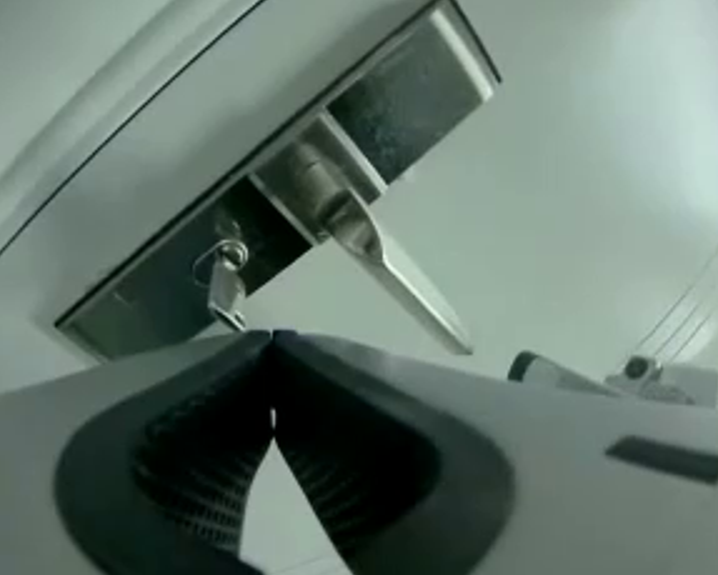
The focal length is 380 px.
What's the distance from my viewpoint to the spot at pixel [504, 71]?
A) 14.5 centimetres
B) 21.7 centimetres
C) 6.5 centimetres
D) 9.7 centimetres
B) 21.7 centimetres
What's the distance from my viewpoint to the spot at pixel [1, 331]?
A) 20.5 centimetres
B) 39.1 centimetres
A) 20.5 centimetres
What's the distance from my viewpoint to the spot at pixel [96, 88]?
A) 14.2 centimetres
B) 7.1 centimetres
A) 14.2 centimetres
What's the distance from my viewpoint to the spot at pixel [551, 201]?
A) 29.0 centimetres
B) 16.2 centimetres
A) 29.0 centimetres
